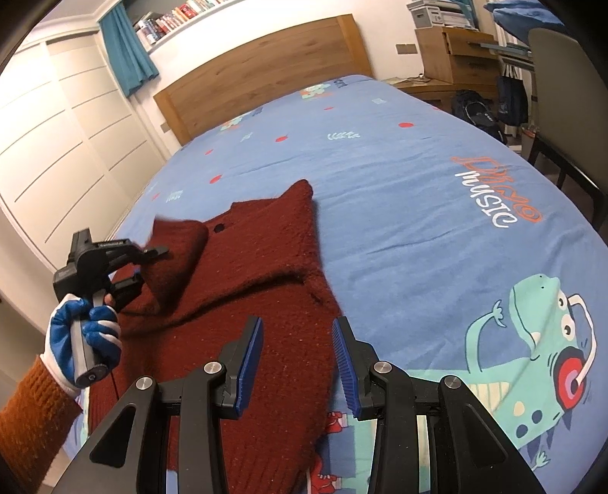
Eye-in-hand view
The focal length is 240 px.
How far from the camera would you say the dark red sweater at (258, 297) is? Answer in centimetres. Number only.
28.7
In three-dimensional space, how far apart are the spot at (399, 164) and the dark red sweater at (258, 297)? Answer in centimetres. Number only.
35.4
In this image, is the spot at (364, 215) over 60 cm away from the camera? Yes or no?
No.
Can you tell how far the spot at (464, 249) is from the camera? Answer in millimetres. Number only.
247
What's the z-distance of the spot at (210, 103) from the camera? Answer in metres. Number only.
1.479
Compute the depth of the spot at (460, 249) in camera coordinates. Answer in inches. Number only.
9.8
